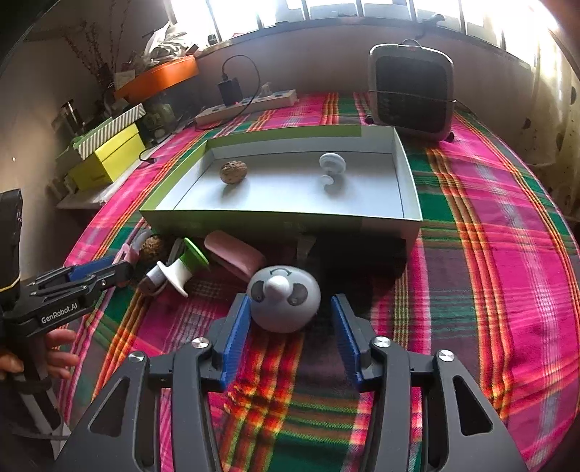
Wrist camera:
Measured from the camera, the surface at (153, 121) is 0.51 metres away.
In camera coordinates, the surface at (162, 181) has a depth of 0.30 metres.
In camera coordinates, the surface at (360, 424) has a depth of 0.08 metres.
The estimated depth of the surface at (261, 333) from the camera is 0.13 metres.
The camera is separated from the surface at (252, 229) by 0.16 metres.
From where the picture was taken, the surface at (385, 204) is about 0.17 metres away.
